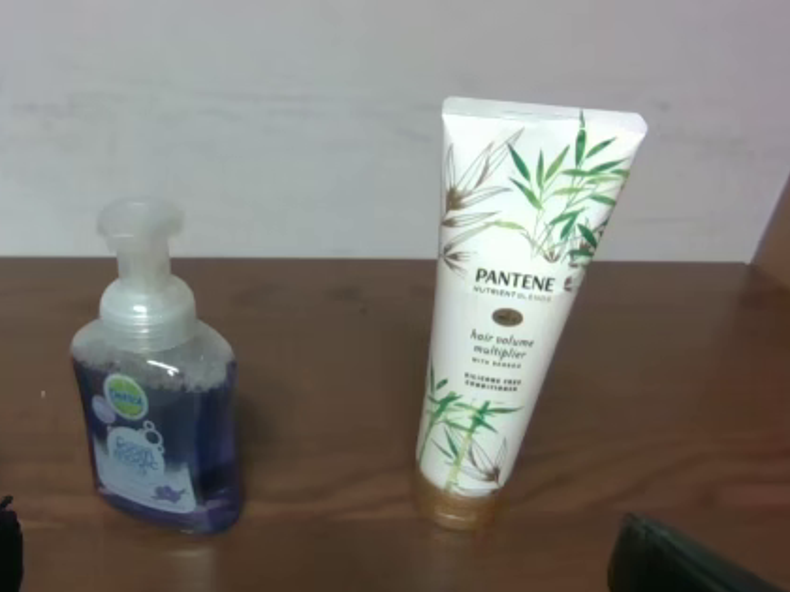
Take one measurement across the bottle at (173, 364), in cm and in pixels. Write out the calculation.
True size ≈ 7.0 cm
Opposite edges: (78, 382), (232, 354)
Size in pixels = √((232 - 78)² + (382 - 354)²) = 157 px
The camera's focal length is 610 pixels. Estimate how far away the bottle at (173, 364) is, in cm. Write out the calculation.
Distance = focal length × true size / size in pixels = 610 × 7.0 / 157 = 27.2 cm
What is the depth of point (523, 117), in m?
0.226
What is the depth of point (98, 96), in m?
0.522
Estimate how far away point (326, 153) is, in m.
0.561
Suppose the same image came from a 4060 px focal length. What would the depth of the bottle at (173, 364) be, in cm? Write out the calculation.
Distance = focal length × true size / size in pixels = 4060 × 7.0 / 157 = 181.0 cm
